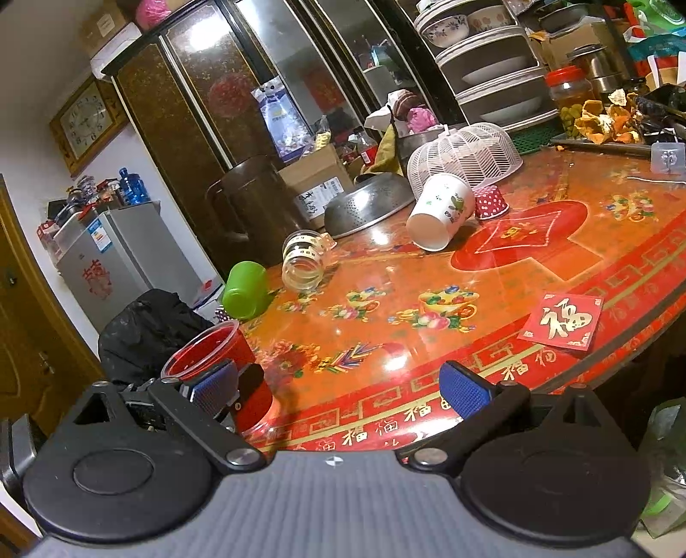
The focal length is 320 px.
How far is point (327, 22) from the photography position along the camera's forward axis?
3.365ft

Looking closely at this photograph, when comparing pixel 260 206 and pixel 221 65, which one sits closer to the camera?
pixel 260 206

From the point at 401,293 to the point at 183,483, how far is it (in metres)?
0.281

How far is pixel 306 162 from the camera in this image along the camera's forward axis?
800 millimetres

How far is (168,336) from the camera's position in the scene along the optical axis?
110.3cm

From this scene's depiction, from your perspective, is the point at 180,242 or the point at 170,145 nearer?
the point at 170,145

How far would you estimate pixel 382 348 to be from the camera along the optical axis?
0.247 meters

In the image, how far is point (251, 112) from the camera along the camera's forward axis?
45.87 inches

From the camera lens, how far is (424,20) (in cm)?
47.6

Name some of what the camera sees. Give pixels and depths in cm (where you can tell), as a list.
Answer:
- red envelope (561,320): 16.5 cm
- white mesh food cover (465,153)
- red patterned table (429,308): 26.1 cm
- small red dotted cup (491,201): 34.0 cm
- white paper cup (441,210): 31.8 cm
- green cup (245,289): 46.0 cm

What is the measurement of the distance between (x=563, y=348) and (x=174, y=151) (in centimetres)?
149.0

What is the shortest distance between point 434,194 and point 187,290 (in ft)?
5.515

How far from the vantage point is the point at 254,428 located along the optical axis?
0.223 m

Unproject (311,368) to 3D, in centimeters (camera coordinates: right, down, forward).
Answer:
(-2.3, 7.3, 27.1)

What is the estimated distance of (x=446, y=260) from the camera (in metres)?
0.319

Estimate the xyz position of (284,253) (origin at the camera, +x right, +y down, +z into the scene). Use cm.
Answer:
(-7.9, -4.6, 46.7)

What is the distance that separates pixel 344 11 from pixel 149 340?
5.201 ft

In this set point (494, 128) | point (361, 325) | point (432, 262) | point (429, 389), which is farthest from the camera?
point (494, 128)
